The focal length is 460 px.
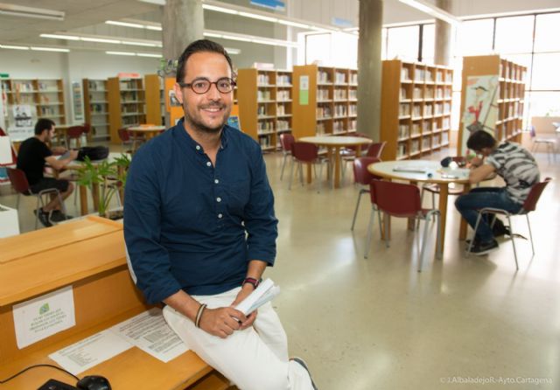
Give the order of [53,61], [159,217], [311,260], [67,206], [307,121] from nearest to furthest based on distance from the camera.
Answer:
1. [159,217]
2. [311,260]
3. [67,206]
4. [307,121]
5. [53,61]

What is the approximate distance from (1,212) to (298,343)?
2.34 metres

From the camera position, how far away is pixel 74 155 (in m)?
5.49

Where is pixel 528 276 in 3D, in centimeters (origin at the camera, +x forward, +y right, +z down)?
(385, 208, 69)

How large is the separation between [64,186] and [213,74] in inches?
166

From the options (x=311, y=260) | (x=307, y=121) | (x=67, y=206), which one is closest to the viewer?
(x=311, y=260)

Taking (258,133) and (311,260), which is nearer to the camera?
(311,260)

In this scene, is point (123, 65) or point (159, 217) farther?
point (123, 65)

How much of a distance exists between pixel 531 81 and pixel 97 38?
11385mm

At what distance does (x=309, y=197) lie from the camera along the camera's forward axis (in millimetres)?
6863

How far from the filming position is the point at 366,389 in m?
2.38

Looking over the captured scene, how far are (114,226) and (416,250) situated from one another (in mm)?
3116

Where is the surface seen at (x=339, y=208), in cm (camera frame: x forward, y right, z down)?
(620, 81, 18)

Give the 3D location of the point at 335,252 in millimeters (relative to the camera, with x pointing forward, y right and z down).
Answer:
(4457, 538, 555)

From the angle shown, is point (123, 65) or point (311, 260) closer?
point (311, 260)

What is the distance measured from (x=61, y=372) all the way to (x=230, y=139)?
102 cm

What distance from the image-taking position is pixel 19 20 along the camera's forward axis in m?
8.10

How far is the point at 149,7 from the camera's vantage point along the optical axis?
6.99 m

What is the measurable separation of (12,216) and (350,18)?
13.3 meters

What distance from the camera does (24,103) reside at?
1379 cm

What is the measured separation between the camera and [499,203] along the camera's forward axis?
4188 millimetres

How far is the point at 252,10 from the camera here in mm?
8773

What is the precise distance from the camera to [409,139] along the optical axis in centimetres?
1011
